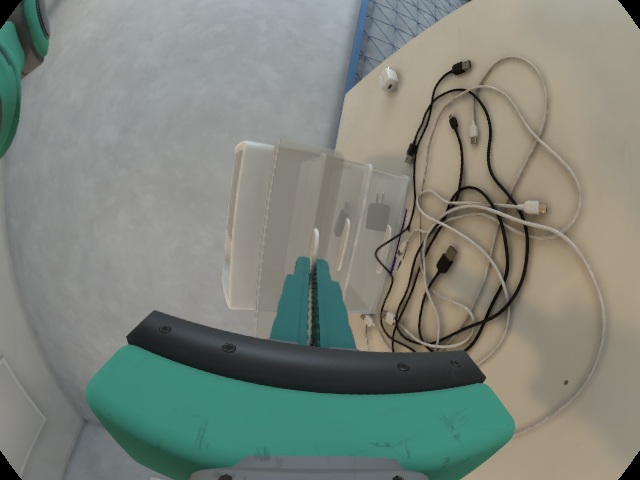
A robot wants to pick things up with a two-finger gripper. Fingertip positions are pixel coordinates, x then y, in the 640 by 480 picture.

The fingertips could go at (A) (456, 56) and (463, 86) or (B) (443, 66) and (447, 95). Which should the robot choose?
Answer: A

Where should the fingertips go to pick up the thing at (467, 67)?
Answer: [[455, 61], [456, 82]]

